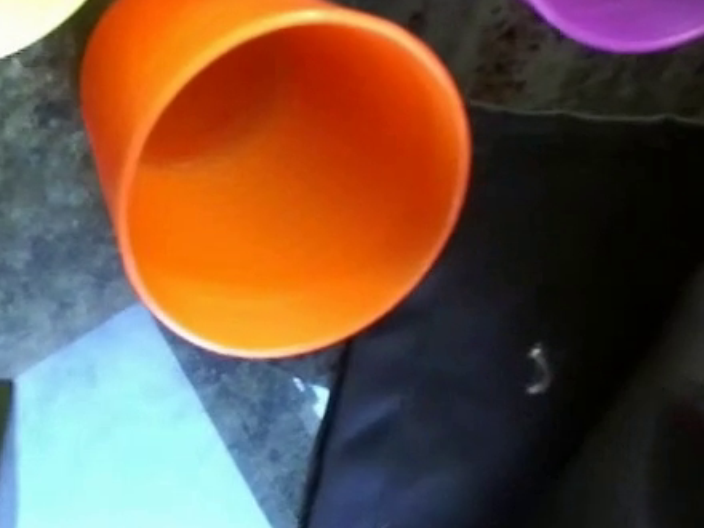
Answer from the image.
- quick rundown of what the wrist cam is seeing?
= An open cup lies near the top of the view on a mottled grey surface, with its empty inside facing the camera. There's a dark, fabric-like sheet on the right with a small pale mark on it, and a flat pale blue-white piece at lower left. Parts of a yellow and a purple object show at the top corners.
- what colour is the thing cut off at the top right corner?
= It's purple.
- What distance separates the orange cup seen at (282, 176) from the camera? I need it in m. Just the number.
= 0.296
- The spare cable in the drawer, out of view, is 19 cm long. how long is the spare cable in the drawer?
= The spare cable is 19 cm long.
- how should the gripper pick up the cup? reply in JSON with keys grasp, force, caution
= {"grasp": "pinch the rim wall with one finger inside and one outside", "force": "light to moderate", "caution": "approach slowly so the cup doesn't roll, and keep clear of the dark sheet beside it"}
